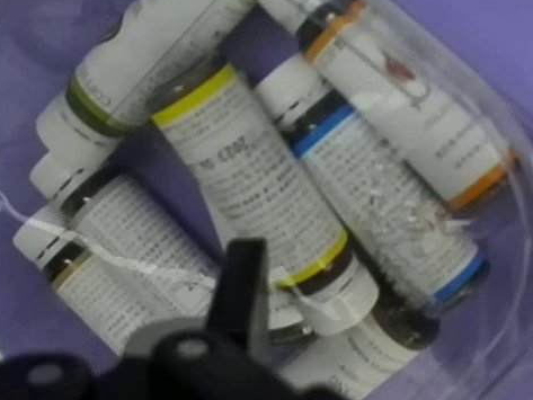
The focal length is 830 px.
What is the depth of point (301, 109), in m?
0.219
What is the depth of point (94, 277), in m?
0.257
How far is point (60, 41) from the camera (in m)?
0.242
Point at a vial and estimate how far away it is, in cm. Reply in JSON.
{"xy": [427, 256], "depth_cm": 21.8}
